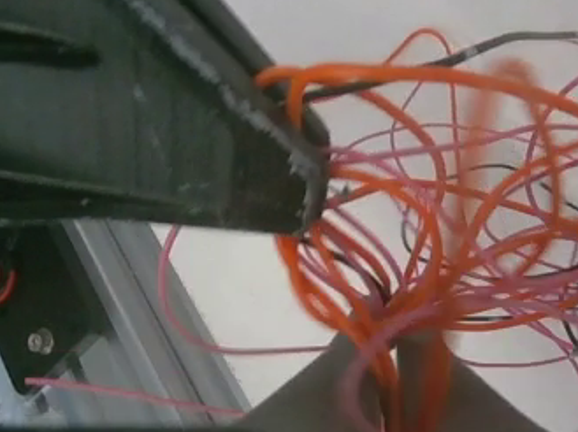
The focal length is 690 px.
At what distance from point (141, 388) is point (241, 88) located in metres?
0.296

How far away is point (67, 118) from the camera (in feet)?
0.301

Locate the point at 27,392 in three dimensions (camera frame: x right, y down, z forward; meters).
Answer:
(-0.139, 0.095, 0.393)

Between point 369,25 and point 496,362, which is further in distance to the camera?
point 369,25

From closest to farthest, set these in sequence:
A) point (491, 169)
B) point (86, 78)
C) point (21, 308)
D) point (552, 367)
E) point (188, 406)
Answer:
point (86, 78)
point (552, 367)
point (491, 169)
point (188, 406)
point (21, 308)

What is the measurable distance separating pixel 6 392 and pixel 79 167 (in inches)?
14.13

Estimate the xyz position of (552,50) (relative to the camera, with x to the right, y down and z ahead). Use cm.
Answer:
(10.7, -6.8, 26.9)

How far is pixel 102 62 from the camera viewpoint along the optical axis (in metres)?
0.089

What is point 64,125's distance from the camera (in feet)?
0.302

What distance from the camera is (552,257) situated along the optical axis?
26.1 centimetres

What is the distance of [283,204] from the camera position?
0.101m

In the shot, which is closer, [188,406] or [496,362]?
[496,362]

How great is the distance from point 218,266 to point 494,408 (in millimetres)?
263

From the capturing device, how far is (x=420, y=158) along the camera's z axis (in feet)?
0.983

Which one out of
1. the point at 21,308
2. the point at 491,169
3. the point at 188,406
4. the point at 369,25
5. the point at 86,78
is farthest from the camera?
the point at 21,308

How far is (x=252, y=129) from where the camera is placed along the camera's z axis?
9.2 centimetres

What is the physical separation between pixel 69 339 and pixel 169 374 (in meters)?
0.061

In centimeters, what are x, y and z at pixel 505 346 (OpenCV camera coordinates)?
(8.6, 5.1, 26.3)

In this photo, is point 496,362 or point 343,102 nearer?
point 496,362

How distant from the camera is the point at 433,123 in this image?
300 millimetres

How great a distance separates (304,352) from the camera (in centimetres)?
31.1
